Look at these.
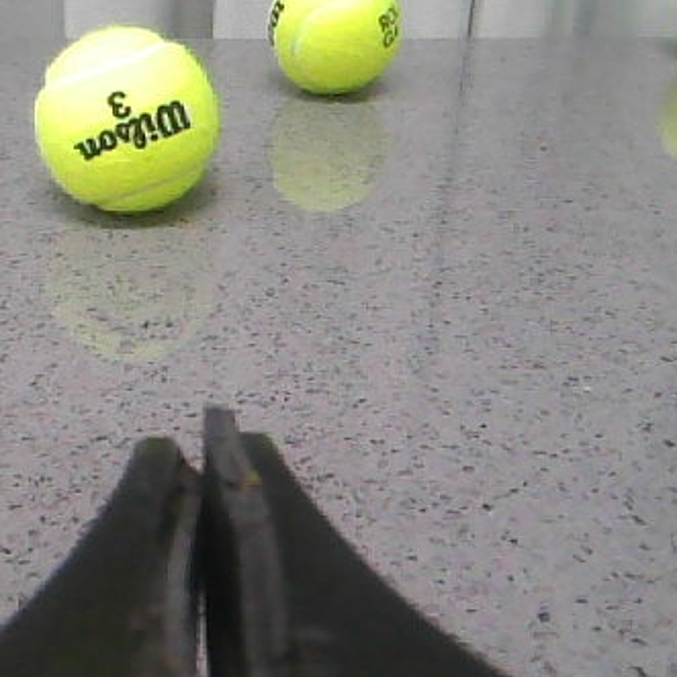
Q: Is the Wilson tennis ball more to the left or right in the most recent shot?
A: left
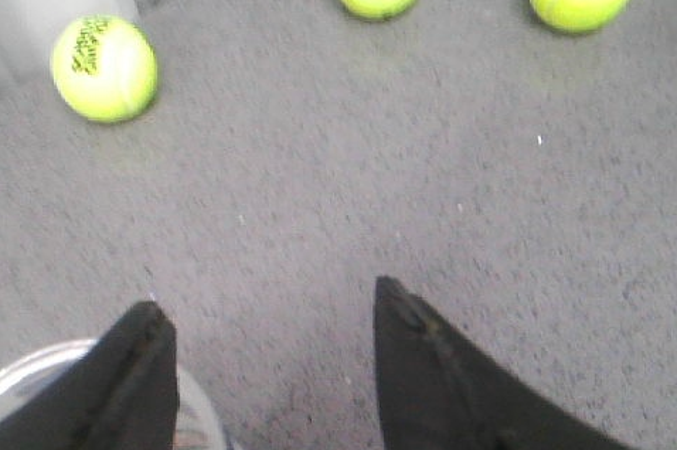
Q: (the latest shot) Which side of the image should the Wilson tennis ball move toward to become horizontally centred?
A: right
